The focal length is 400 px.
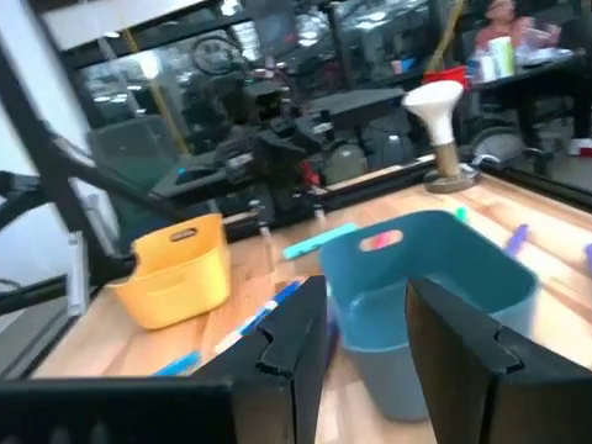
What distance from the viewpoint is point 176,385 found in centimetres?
3.6

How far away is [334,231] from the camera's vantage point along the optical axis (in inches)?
25.41

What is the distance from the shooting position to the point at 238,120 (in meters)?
0.62

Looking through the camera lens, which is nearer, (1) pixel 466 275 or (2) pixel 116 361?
(1) pixel 466 275

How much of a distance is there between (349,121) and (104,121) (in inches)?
134.93

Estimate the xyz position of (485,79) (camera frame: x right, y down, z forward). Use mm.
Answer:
(1118, -842, 2253)

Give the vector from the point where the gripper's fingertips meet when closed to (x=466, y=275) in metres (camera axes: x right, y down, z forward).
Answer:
(0.145, 0.033, 0.264)

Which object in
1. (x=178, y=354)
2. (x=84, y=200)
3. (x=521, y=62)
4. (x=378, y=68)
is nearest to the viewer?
(x=178, y=354)

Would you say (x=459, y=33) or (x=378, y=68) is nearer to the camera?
(x=459, y=33)

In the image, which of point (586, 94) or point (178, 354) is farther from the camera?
point (586, 94)

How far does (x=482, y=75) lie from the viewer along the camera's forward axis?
2.25 m

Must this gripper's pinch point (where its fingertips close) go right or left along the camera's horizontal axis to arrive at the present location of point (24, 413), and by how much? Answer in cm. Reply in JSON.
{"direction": "left", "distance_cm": 4.5}

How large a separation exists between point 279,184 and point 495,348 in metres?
0.69

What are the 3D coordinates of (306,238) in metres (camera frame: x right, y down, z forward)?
(0.020, 0.028, 0.679)

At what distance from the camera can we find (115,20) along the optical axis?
3.12 m

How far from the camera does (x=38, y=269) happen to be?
9.534ft

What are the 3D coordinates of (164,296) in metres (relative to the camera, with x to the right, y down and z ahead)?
(-0.162, 0.093, 0.512)

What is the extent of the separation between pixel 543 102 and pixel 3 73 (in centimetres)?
325.8

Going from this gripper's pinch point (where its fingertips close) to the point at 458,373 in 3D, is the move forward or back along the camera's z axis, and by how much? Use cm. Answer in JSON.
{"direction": "back", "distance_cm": 3.9}

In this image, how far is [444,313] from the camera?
0.08m

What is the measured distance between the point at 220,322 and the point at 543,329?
358mm

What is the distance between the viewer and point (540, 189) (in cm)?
56.1

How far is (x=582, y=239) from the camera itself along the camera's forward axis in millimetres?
417

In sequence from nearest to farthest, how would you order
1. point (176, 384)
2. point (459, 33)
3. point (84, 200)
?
point (176, 384) → point (84, 200) → point (459, 33)

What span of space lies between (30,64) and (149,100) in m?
0.83

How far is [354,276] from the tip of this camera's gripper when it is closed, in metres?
0.35

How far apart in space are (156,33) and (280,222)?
3.14 meters
